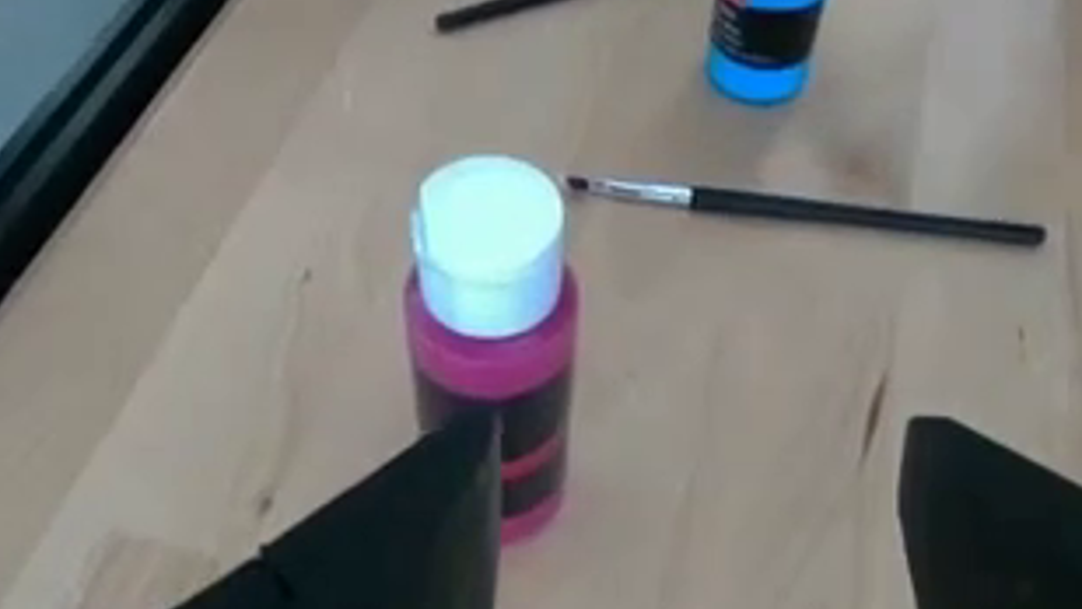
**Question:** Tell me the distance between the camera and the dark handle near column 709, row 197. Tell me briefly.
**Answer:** Looks like 33.7 centimeters.

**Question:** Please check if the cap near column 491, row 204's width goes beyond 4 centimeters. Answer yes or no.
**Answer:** no

